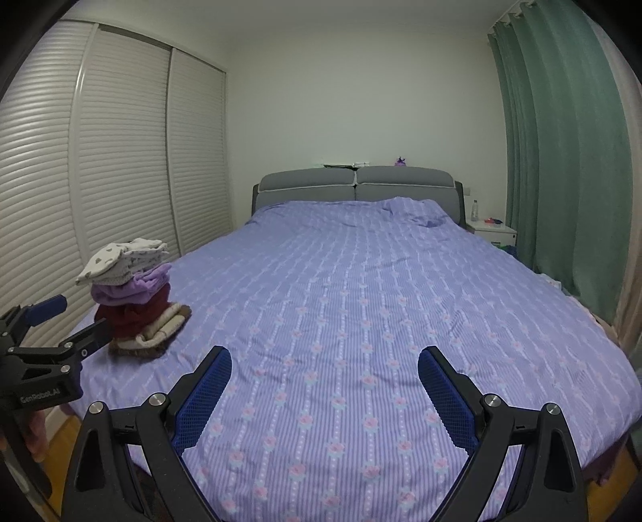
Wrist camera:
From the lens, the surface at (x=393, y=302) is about 60cm away.
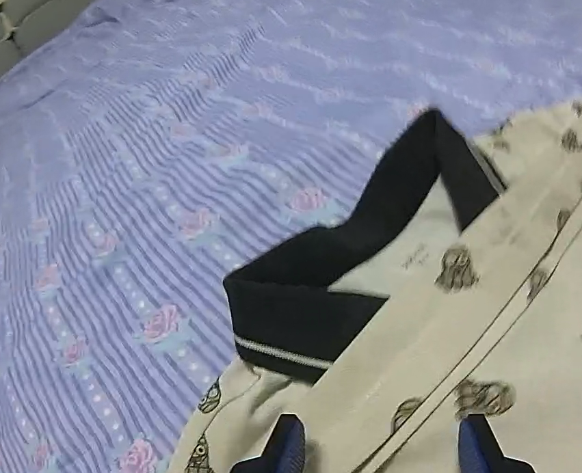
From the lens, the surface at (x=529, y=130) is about 23cm away.
